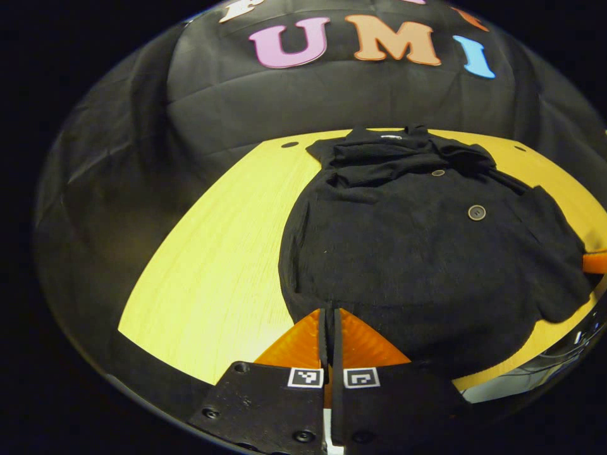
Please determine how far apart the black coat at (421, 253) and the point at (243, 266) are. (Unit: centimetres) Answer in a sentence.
From the black coat at (421, 253) to the point at (243, 266) it is 16.6 cm.
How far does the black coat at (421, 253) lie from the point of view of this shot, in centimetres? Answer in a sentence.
Relative to the camera, the black coat at (421, 253) sits at a depth of 14.6 cm.
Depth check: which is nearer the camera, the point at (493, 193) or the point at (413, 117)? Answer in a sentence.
Between the point at (493, 193) and the point at (413, 117), the one more in the foreground is the point at (493, 193).
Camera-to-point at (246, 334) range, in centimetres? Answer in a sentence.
The point at (246, 334) lies at roughly 13.0 cm from the camera.
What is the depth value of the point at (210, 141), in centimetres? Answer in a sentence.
From where the picture was taken, the point at (210, 141) is about 69.7 cm away.
